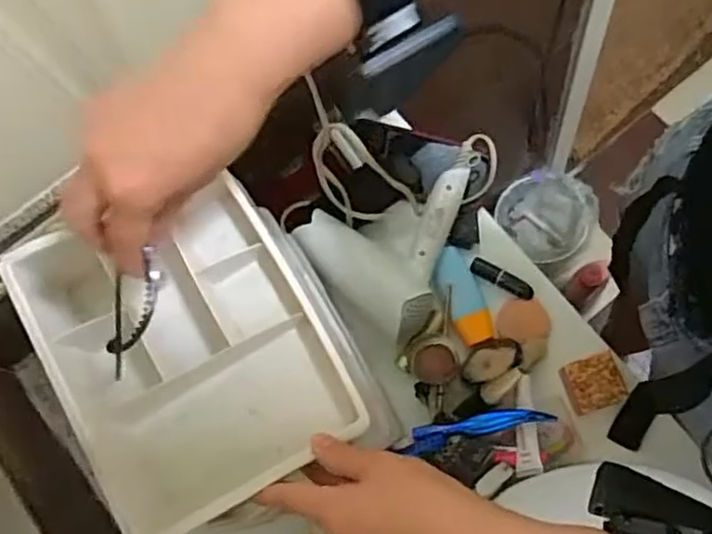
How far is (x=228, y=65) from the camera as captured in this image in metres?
0.36

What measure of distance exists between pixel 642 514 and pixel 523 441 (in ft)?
0.83

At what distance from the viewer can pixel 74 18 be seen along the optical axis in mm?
489

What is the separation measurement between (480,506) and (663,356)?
0.31 metres

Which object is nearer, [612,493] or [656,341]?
[612,493]

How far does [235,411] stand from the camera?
497 mm

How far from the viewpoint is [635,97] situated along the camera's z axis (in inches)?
64.38

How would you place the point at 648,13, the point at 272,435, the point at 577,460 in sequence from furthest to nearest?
the point at 648,13
the point at 577,460
the point at 272,435

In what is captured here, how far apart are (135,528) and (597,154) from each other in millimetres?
1425

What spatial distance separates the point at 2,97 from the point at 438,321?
1.381 feet

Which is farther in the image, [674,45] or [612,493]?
[674,45]

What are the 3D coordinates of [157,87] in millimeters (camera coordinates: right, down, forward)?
(-96, -87, 354)

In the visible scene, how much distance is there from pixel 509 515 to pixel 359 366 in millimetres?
248

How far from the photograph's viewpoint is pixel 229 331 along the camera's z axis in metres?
0.51

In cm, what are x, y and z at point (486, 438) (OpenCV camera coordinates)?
(13.0, 17.0, 63.3)

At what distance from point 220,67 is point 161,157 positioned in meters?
0.06

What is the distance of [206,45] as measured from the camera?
353mm

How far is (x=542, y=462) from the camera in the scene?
2.005ft

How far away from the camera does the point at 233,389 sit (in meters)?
0.50

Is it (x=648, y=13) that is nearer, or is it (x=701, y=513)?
(x=701, y=513)

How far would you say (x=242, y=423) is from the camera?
49.6 centimetres

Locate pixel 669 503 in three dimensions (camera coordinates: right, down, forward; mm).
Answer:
(189, 142, 368)

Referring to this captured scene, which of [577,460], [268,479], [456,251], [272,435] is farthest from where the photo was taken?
[456,251]
